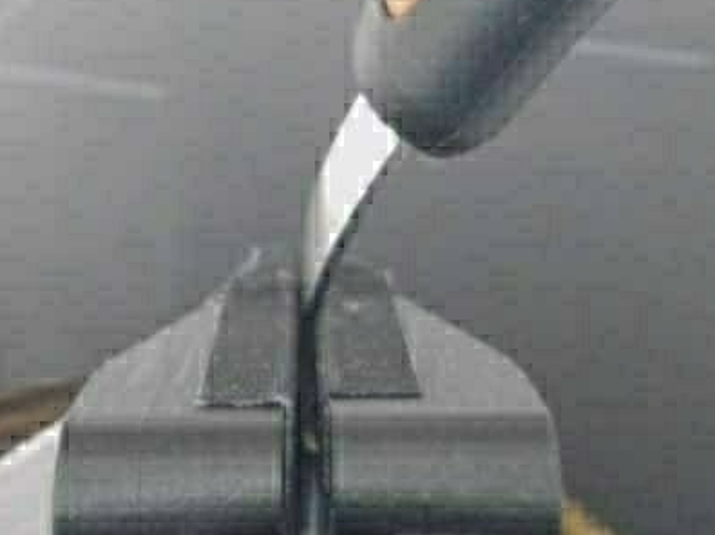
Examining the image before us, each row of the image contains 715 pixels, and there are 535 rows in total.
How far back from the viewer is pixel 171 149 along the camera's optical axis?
43.4 centimetres

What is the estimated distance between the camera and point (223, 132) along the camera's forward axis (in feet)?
1.422

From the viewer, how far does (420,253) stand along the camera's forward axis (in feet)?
1.201

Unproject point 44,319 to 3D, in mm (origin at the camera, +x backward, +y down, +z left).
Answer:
(-385, 17, 103)

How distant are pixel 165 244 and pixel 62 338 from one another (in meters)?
0.047

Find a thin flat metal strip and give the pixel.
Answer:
[344,206]

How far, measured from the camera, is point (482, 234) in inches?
14.39

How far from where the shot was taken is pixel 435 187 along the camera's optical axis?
38.6 cm

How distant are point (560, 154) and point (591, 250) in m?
0.045

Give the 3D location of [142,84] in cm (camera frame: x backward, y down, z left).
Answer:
(-46.8, -7.5, 8.7)

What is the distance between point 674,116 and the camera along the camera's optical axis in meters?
0.380

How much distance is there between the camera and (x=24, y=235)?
16.42 inches

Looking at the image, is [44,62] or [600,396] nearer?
[600,396]

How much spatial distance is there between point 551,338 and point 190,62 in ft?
0.703

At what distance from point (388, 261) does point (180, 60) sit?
158mm

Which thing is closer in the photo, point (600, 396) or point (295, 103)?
point (600, 396)

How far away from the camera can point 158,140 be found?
0.439m
